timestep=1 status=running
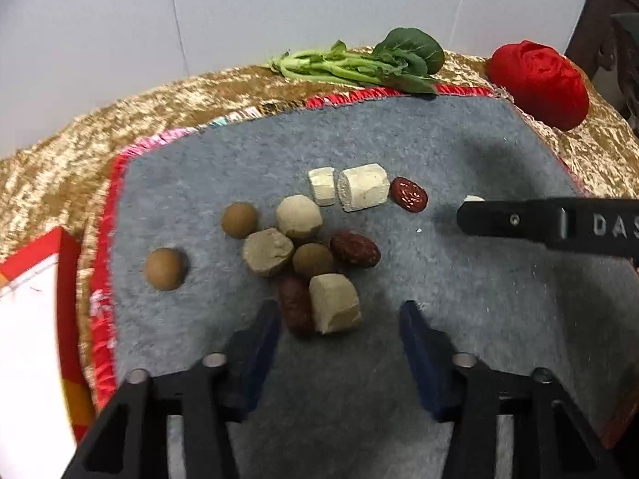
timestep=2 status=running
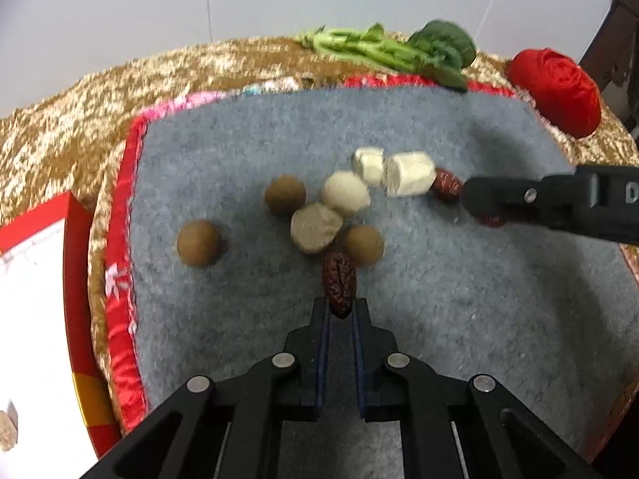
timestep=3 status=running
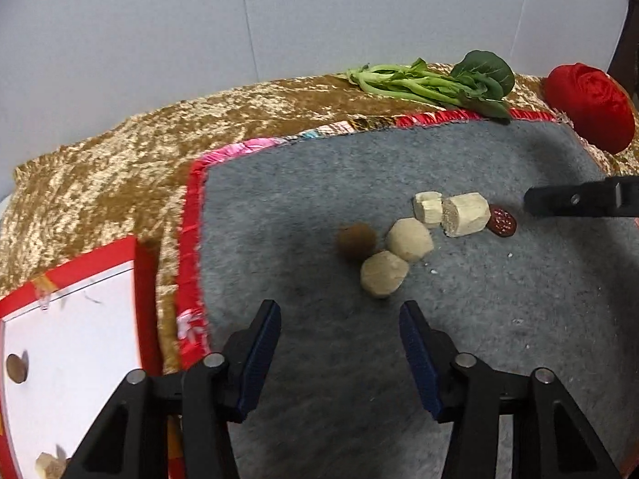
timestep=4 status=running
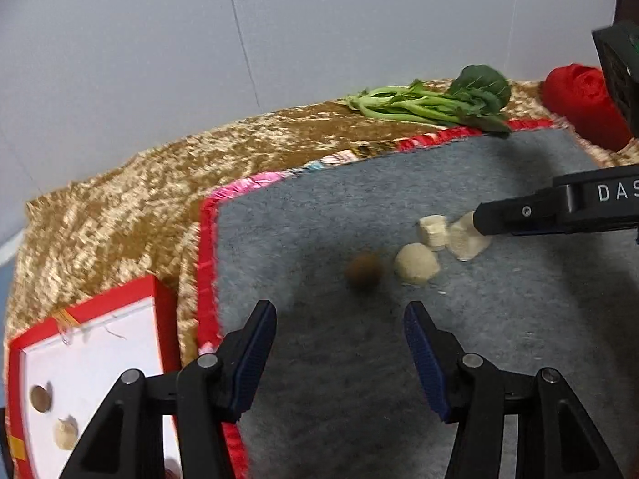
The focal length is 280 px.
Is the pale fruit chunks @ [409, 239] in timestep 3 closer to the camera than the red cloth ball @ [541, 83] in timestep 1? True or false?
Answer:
true
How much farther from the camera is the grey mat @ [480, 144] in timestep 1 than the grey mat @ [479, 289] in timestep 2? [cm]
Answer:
7.2 centimeters
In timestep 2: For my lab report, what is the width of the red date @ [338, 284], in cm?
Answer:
approximately 1.5 centimeters
